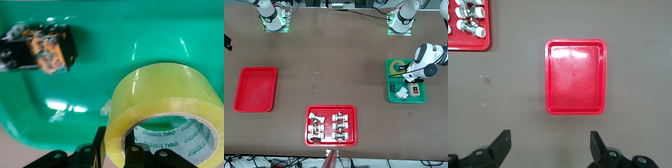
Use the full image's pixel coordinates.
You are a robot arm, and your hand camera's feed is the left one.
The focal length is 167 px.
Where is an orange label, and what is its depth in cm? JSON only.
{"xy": [47, 52], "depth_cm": 12.9}
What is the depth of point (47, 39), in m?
0.12
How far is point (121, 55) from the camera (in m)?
0.16
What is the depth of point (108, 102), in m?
0.19
